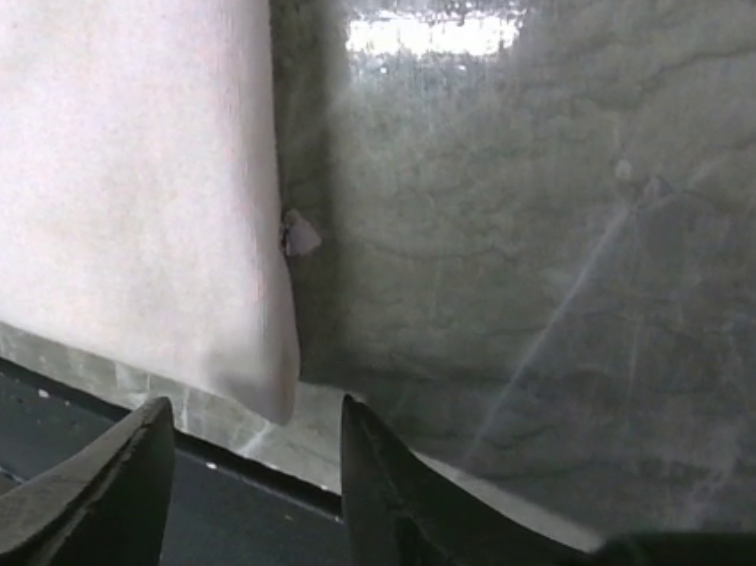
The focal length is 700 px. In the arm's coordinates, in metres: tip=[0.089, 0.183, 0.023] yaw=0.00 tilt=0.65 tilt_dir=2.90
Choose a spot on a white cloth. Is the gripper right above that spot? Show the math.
White cloth: pixel (2, 105)
Going straight down, the gripper lands at: (254, 415)
Error right in the image ≈ -0.060 m
Error up in the image ≈ 0.055 m
Image right, in the arm's axes = (cos(yaw), sin(yaw)) = (cos(0.00), sin(0.00)) = (1.000, 0.000)
Image up, in the arm's axes = (-sin(yaw), cos(yaw)) = (0.000, 1.000)
Move = error right · image right + error up · image up = -0.060 · (1.000, 0.000) + 0.055 · (0.000, 1.000) = (-0.060, 0.055) m
Target = tip + move = (0.089, 0.183) + (-0.060, 0.055) = (0.029, 0.238) m
Length of the move = √((-0.060)² + 0.055²) = 0.081 m
Lined up (within 0.02 m)? 0.081 ≥ 0.02, so no
